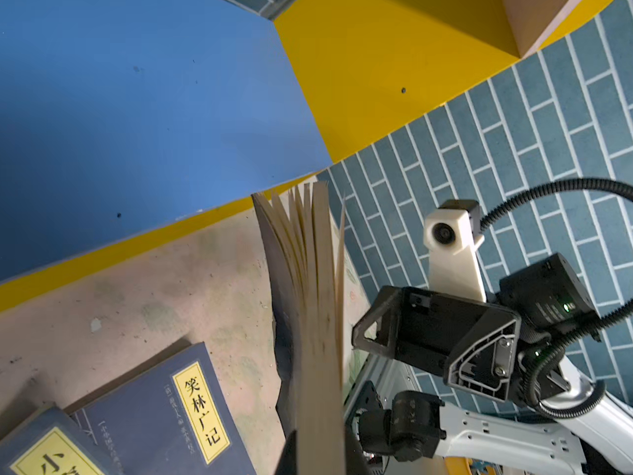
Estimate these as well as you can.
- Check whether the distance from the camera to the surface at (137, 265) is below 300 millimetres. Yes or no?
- no
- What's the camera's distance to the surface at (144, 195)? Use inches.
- It's 9.0 inches away.
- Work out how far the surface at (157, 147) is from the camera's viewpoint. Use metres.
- 0.249 metres.
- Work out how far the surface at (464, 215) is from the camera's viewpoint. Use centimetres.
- About 25.0 centimetres.
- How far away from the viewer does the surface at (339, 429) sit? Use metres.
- It's roughly 0.075 metres from the lens.
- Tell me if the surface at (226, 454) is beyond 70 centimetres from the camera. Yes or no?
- no
